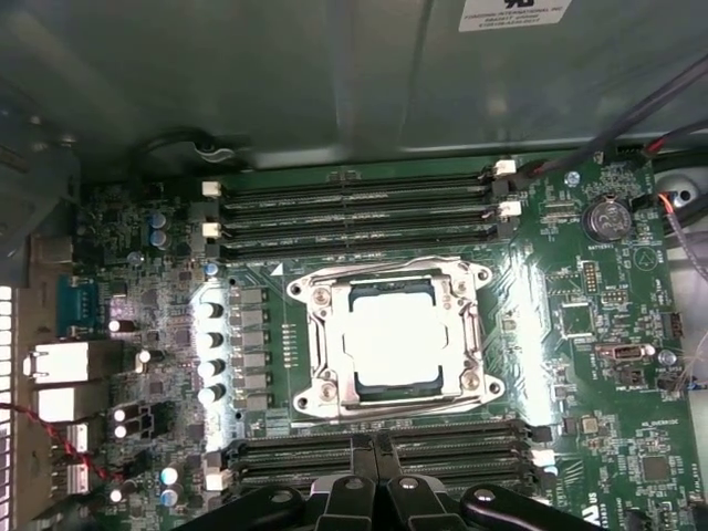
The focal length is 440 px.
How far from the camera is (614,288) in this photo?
22.1 cm

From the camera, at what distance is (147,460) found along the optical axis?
0.213 metres

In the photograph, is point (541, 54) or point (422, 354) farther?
point (422, 354)

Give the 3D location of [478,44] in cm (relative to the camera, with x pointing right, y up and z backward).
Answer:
(4.0, 7.2, -13.9)

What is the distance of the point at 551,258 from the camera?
22.3 cm

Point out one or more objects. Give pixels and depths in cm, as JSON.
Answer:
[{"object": "computer case wall", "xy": [276, 79], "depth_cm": 15.4}, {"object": "CPU cover", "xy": [468, 333], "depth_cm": 21.3}, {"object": "motherboard", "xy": [596, 365], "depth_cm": 21.7}]

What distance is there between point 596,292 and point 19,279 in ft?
0.891

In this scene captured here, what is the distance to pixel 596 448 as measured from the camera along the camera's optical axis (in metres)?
0.212

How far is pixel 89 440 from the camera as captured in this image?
20.2 cm

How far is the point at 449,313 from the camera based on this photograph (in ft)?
0.700

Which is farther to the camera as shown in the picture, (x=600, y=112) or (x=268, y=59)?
(x=600, y=112)

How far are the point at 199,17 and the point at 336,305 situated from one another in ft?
0.437

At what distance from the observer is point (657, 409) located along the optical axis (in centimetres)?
21.4

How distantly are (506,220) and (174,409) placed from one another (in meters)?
0.190

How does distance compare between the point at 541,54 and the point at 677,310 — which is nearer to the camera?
the point at 541,54

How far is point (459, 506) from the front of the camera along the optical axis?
0.104 metres

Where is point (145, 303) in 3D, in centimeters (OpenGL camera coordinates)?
(-10.7, -1.7, -22.2)

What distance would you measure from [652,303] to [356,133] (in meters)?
0.171
